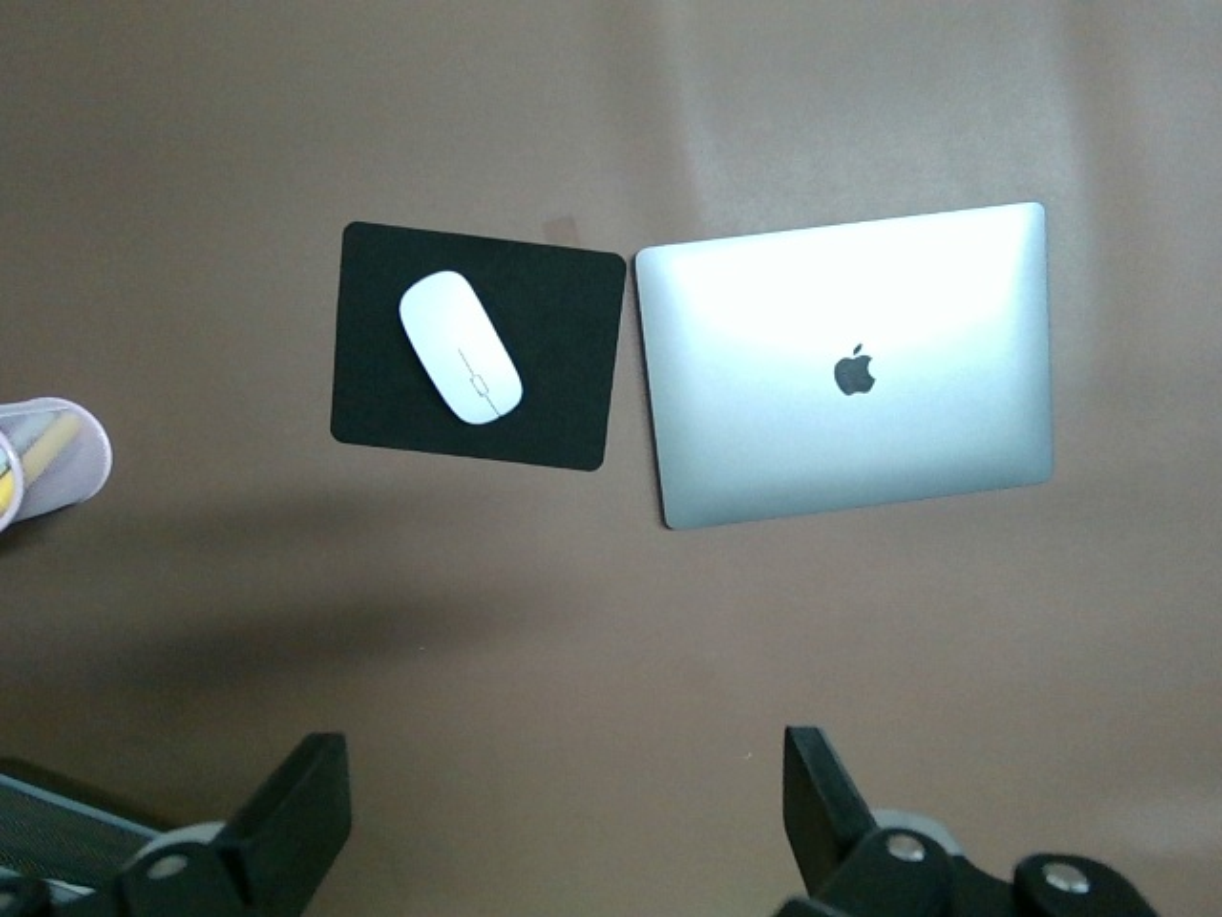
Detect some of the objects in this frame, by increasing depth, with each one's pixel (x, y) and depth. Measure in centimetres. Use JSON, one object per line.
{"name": "yellow pen", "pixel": [39, 455], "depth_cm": 48.0}
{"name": "white mesh pen holder", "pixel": [54, 453], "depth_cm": 49.5}
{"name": "white computer mouse", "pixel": [442, 314], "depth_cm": 52.2}
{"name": "black mouse pad", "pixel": [556, 310], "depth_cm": 54.2}
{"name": "silver laptop", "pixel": [797, 371], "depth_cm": 55.0}

